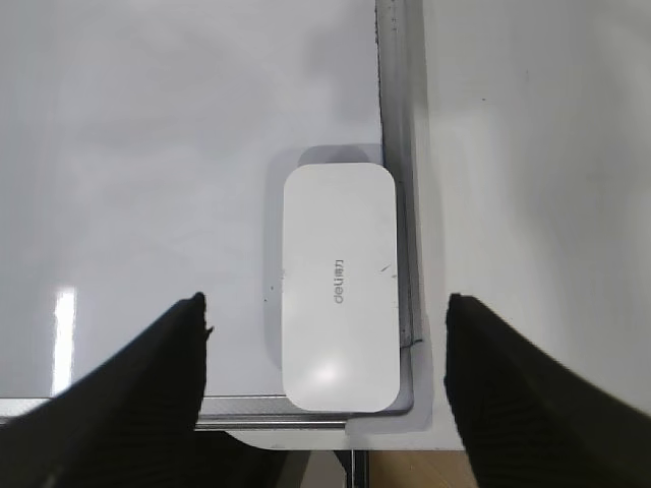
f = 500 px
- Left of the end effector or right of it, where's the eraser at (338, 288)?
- right
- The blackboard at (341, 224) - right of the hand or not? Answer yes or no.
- yes
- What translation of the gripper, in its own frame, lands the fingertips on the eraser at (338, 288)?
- right 1.0 cm, down 6.6 cm, forward 12.6 cm
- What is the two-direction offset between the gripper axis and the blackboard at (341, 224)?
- right 1.3 cm, down 3.8 cm
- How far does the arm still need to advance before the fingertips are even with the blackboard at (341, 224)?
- 14.7 cm
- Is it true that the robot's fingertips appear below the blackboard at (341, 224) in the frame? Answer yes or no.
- yes
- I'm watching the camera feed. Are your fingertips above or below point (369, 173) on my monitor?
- below
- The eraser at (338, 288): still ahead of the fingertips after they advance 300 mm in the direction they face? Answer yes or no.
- no
